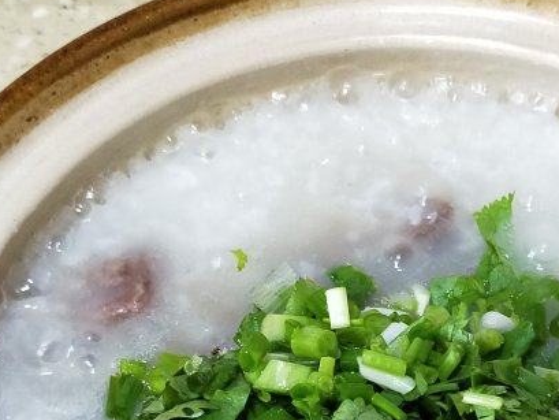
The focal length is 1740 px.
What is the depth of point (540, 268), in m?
0.393
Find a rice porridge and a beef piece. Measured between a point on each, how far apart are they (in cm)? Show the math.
Rice porridge: pixel (386, 227), depth ≈ 40.0 cm
Beef piece: pixel (123, 289), depth ≈ 38.9 cm
Offset across the image ≈ 6.0 cm
Depth offset = 40.0 - 38.9 = 1.1 cm
Total distance = √(offset across the image² + depth offset²) = √(6.0² + 1.1²) = 6.1 cm
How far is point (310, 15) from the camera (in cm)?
38.4
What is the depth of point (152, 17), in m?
0.374
